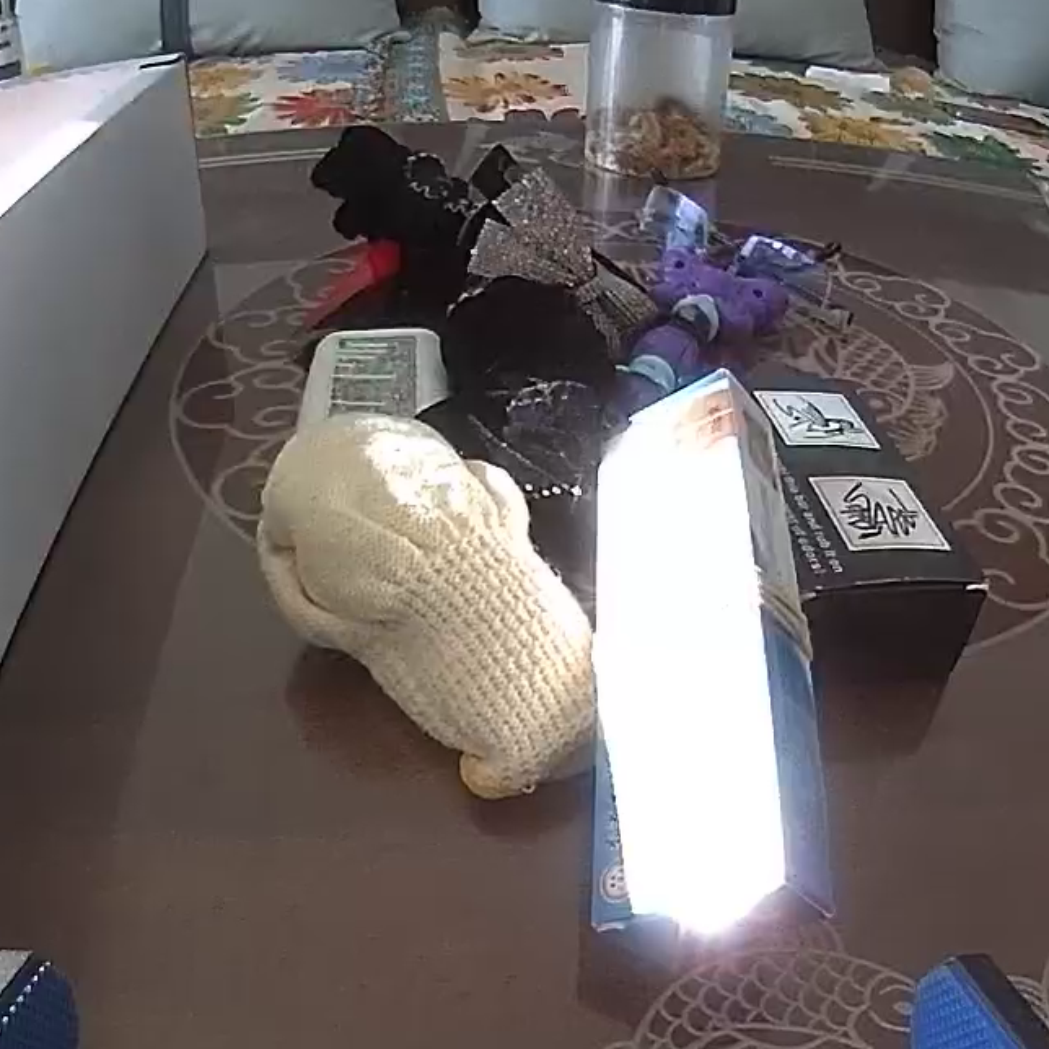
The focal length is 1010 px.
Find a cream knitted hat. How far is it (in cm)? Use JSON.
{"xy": [396, 556], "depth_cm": 21.6}
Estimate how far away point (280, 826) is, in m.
0.21
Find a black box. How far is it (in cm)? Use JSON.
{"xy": [895, 593], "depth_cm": 22.3}
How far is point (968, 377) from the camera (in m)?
0.36
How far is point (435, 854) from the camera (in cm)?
21.1
